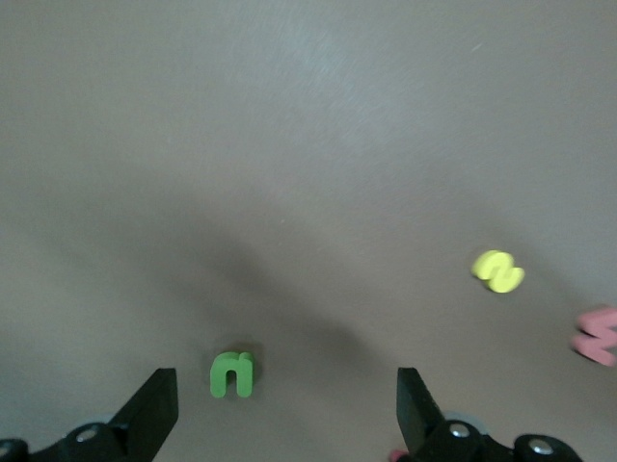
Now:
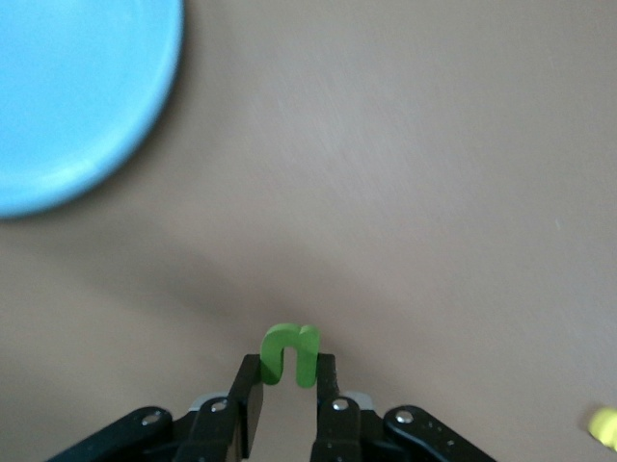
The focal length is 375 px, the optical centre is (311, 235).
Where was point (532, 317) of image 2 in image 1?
[435, 147]
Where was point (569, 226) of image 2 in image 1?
[485, 54]
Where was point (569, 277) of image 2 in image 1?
[477, 110]
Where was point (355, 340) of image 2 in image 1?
[249, 147]
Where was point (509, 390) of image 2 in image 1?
[402, 221]
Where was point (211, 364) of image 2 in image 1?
[86, 155]
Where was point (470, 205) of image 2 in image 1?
[388, 13]
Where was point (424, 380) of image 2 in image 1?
[318, 200]
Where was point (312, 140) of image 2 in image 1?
out of view
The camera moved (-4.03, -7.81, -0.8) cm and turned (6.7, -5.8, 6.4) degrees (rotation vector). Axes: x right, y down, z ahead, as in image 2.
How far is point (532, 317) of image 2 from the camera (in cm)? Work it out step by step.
Same point in image 1: (435, 147)
Lens distortion: small
Without the rotation = (435, 147) rotated by (-6.7, 5.8, -6.4) degrees = (467, 174)
Parallax in y = 174 − 317 = -143 px
Pixels from centre = 174 − 235 = -61 px
Depth = (focal length × move down − pixels from centre × move ahead) ÷ parallax = (375 × (-7.81) − (-61) × (-0.8)) ÷ (-143) = (-2928.75 − 48.8) ÷ (-143) = -2977.55 ÷ (-143) = 20.8 cm
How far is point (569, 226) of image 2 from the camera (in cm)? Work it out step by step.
Same point in image 1: (485, 54)
Lens distortion: small
Without the rotation = (485, 54) rotated by (-6.7, 5.8, -6.4) degrees = (504, 78)
Parallax in y = 78 − 226 = -148 px
Pixels from centre = 78 − 235 = -157 px
Depth = (focal length × move down − pixels from centre × move ahead) ÷ parallax = (375 × (-7.81) − (-157) × (-0.8)) ÷ (-148) = (-2928.75 − 125.6) ÷ (-148) = -3054.35 ÷ (-148) = 20.6 cm
